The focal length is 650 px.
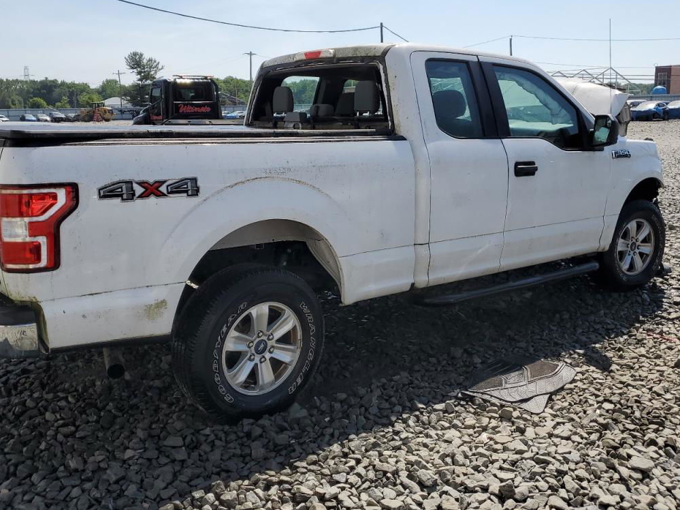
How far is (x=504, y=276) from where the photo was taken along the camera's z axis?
5.69 m

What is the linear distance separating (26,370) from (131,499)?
1710mm

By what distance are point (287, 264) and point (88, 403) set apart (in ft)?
4.61

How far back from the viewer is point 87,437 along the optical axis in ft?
11.0

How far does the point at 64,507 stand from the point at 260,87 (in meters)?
3.64

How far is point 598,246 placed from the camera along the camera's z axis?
5.38 meters

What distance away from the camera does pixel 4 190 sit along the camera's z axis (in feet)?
8.72

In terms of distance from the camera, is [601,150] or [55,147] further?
[601,150]

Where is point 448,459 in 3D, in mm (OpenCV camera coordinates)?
(532, 997, 3232)

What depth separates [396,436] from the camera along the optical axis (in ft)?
11.3

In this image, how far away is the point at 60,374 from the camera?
407 centimetres

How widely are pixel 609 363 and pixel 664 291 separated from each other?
190 centimetres

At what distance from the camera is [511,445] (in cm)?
335

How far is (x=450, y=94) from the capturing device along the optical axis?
4295 millimetres

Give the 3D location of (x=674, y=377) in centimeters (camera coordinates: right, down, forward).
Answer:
(211, 77, 418)

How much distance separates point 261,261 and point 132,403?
1102 millimetres

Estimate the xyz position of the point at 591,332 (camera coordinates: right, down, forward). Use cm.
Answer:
(191, 59, 500)

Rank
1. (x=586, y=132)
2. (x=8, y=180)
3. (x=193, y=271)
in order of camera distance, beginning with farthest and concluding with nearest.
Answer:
(x=586, y=132) > (x=193, y=271) > (x=8, y=180)

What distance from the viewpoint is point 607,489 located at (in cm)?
299

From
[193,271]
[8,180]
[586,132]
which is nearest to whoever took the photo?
[8,180]

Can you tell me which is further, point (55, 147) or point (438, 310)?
point (438, 310)

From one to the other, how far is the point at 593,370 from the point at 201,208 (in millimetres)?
2787

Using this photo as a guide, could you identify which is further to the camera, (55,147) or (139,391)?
(139,391)
